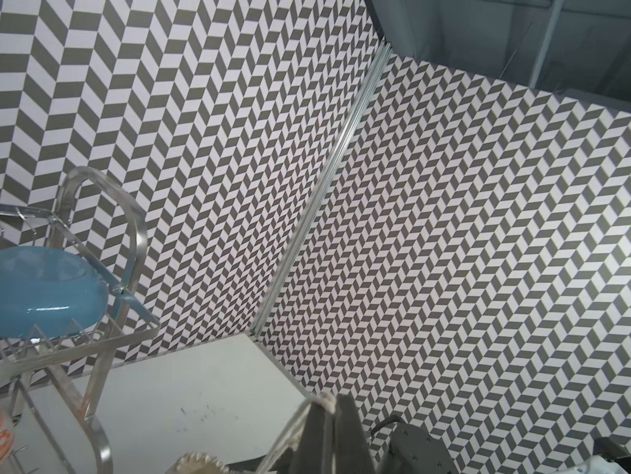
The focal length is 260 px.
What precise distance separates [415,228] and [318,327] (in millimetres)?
409

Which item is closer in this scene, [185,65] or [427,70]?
[185,65]

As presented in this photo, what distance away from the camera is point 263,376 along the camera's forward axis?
78.3 cm

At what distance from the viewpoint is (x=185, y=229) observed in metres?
0.57

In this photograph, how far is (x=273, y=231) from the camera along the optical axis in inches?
31.51

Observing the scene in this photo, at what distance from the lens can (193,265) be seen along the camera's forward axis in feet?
2.05

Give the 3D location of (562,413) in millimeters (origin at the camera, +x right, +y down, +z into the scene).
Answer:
(538, 362, 573)

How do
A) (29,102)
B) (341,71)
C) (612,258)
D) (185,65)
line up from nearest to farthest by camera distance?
(29,102) → (185,65) → (612,258) → (341,71)

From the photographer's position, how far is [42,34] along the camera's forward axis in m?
0.31

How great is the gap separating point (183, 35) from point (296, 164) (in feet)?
1.25

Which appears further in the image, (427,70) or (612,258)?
(427,70)

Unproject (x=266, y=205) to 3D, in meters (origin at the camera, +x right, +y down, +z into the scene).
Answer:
(-0.135, -0.078, 0.729)

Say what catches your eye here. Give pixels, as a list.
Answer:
- cord (284,431)

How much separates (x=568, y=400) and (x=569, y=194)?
0.42m

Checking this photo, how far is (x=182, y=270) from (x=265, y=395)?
0.40 m

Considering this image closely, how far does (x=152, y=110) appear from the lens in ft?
1.40

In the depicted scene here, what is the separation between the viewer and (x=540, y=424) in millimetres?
587

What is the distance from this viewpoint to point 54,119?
0.35 meters
